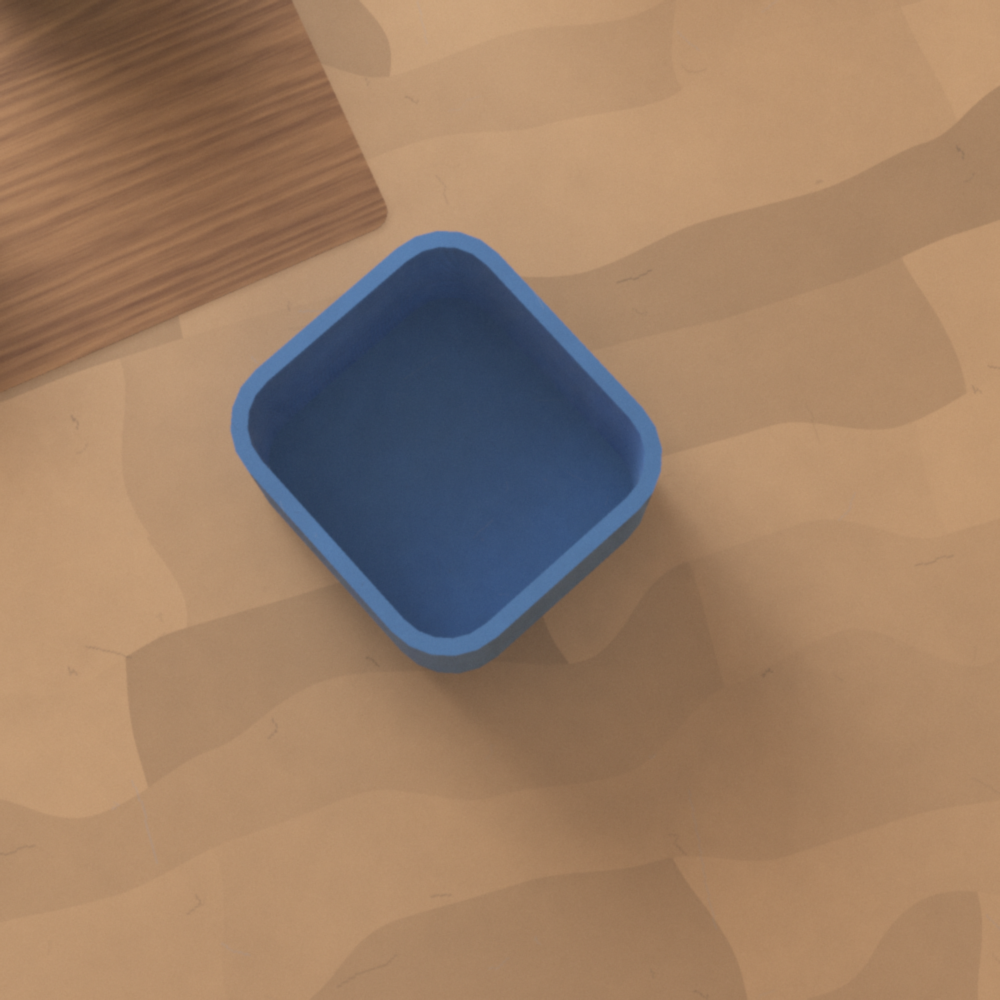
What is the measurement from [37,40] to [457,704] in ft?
1.085

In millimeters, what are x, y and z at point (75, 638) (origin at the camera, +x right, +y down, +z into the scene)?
(-170, 55, 808)

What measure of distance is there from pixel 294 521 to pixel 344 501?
7.4 centimetres

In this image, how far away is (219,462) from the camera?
0.820 metres

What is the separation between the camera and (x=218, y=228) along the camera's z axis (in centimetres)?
83.7

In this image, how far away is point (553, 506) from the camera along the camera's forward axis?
0.814 m

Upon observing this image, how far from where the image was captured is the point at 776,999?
0.783 metres

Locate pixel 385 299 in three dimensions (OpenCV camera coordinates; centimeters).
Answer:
(-4.4, -7.7, 78.1)

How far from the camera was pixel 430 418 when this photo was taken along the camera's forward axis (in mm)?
820

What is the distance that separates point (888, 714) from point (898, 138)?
24.0 cm

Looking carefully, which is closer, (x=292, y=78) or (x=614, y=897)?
(x=614, y=897)

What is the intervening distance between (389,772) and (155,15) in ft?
1.091

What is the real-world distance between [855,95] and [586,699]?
0.277m

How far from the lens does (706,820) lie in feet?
2.608

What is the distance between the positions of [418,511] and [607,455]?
80mm

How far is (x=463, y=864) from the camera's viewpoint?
0.792 m

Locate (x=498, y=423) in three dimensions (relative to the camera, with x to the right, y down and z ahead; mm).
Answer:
(-1, -31, 820)

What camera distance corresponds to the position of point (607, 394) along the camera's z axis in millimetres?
750

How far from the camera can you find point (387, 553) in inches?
31.91
